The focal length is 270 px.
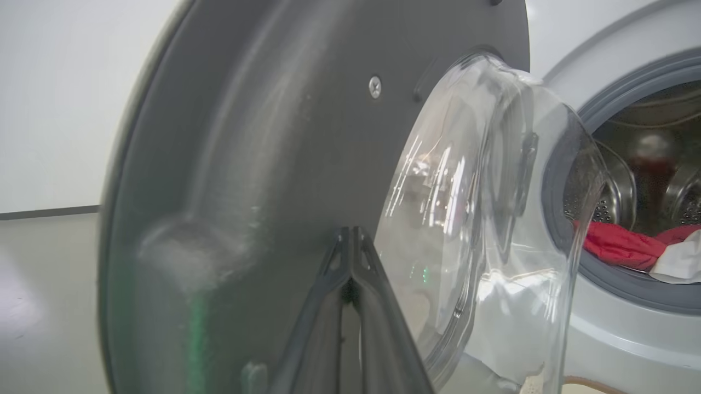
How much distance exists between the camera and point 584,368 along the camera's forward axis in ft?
1.448

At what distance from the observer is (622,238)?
41.5 centimetres

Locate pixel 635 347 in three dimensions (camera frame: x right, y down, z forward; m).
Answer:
(0.442, 0.214, 0.385)

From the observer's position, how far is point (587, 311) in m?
0.418

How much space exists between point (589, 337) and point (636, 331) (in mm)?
65

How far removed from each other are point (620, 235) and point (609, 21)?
1.073ft

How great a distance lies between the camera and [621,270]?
40.2cm

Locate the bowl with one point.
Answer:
(493,219)

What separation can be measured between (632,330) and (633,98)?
1.127 feet

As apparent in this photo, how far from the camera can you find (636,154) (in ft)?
1.271

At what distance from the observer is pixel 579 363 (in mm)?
447

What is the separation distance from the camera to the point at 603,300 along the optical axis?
405 millimetres

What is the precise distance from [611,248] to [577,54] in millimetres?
311

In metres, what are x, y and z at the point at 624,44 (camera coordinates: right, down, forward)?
(0.327, -0.199, 0.295)

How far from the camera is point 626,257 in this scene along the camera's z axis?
0.403 meters
